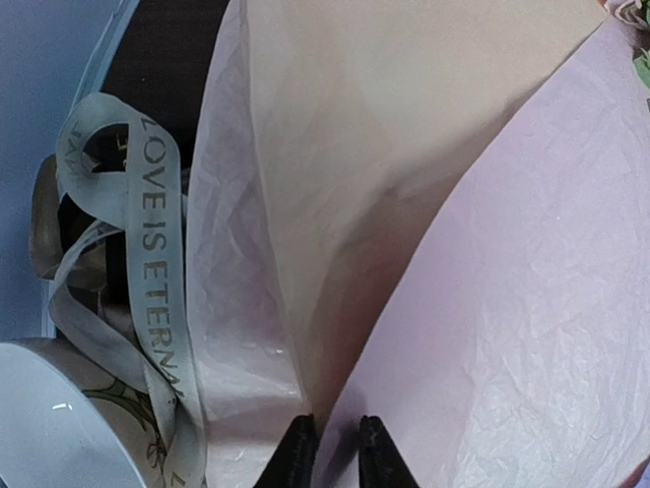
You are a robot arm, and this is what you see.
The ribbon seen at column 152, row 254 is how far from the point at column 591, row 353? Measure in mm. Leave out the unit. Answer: 235
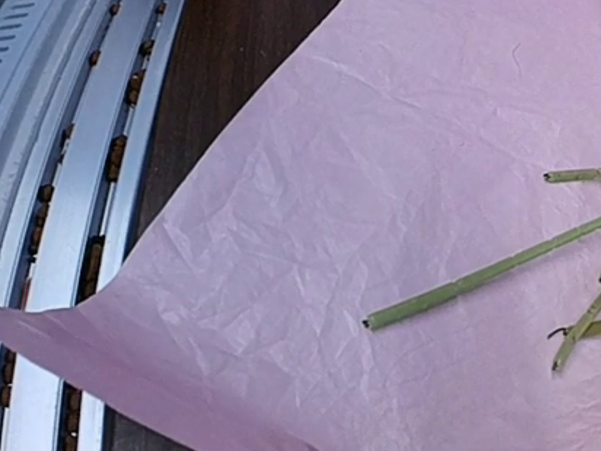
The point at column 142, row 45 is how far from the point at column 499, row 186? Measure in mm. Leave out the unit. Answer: 203
